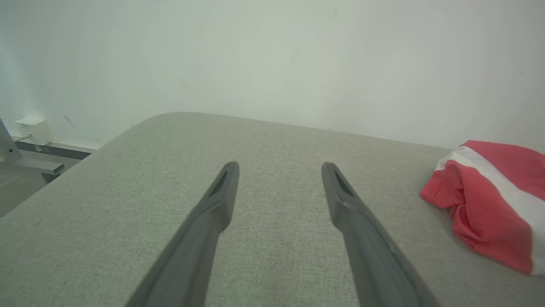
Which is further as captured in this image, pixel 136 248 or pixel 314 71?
pixel 314 71

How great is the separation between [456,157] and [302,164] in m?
0.21

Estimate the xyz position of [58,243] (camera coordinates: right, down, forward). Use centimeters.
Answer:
(-21.0, 8.0, 18.8)

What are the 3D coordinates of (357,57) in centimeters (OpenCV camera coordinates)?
(22.9, -28.4, 55.3)

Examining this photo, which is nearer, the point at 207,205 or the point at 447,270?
the point at 207,205

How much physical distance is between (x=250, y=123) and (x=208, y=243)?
1.280 ft

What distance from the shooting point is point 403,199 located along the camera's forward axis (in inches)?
10.79

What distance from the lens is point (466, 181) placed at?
22.3cm

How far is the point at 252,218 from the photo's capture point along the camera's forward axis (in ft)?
0.75

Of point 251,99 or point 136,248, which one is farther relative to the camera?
point 251,99

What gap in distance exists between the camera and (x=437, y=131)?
2.093ft

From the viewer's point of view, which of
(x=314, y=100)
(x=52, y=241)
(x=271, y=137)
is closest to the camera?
(x=52, y=241)

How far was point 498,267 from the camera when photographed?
0.669 feet

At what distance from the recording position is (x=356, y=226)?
7.0cm

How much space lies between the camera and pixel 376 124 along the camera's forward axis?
642mm

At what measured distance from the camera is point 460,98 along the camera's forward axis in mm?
584

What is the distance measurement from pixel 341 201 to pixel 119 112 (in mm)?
836

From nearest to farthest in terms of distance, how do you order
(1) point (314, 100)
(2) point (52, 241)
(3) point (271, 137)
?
(2) point (52, 241)
(3) point (271, 137)
(1) point (314, 100)

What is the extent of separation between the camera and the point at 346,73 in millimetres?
575

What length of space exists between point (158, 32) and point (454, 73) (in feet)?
2.73

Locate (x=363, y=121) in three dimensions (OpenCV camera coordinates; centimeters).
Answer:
(28.3, -12.6, 64.2)

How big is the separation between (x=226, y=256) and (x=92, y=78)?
77.3 cm

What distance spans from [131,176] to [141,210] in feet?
0.23
